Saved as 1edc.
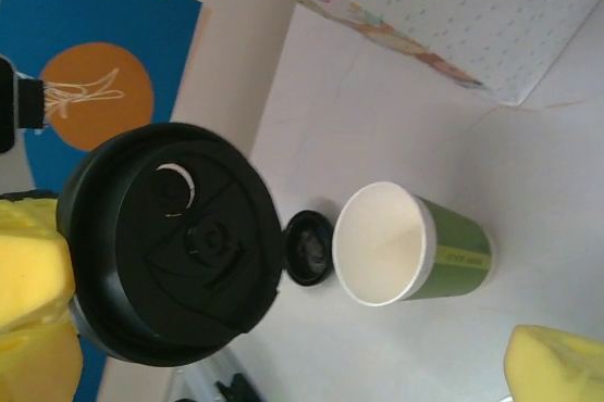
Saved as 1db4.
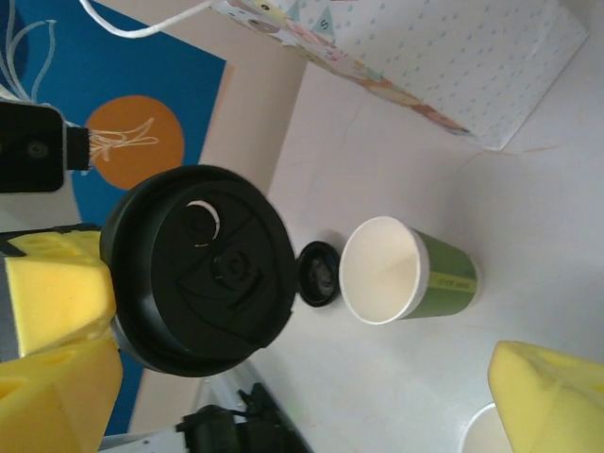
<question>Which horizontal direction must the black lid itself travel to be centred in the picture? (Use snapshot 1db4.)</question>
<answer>Right.</answer>
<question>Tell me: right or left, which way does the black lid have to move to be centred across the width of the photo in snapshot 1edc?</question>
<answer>Right.</answer>
